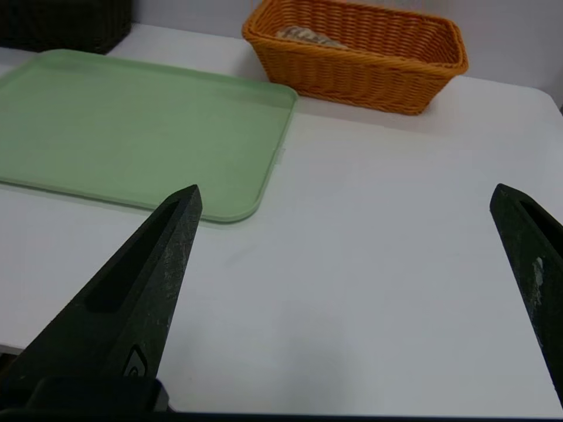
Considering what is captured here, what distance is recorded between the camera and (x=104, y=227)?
0.361 meters

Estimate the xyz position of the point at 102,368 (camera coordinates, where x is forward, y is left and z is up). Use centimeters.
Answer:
(6.3, 2.9, -2.5)

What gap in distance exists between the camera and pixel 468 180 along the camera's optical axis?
0.430 m

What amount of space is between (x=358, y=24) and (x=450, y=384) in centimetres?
53.4

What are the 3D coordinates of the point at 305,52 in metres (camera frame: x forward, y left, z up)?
(0.467, -0.030, 0.195)

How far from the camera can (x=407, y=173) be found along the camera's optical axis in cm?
43.4

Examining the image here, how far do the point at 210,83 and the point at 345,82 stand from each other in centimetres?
19.1

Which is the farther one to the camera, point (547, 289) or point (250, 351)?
point (250, 351)

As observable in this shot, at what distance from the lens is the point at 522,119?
1.747 feet

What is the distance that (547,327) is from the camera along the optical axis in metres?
0.082

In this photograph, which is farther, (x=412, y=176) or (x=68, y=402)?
(x=412, y=176)

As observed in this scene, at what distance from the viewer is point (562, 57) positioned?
0.576 m

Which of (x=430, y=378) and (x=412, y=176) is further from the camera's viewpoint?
(x=412, y=176)

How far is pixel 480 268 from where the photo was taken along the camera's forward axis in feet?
1.121

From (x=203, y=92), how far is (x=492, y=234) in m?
0.402

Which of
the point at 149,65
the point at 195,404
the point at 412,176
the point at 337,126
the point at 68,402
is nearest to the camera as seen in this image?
the point at 68,402

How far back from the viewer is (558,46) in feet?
1.861

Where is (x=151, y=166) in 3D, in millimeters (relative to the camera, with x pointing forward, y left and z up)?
(420, 139, 48)

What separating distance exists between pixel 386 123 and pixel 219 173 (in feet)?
0.782

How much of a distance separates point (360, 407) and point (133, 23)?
28.31 inches

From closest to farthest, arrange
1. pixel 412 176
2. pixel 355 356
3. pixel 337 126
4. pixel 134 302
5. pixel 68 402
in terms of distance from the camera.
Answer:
pixel 68 402 < pixel 134 302 < pixel 355 356 < pixel 412 176 < pixel 337 126

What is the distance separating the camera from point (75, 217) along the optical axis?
14.48 inches

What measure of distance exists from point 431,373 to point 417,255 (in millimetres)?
111
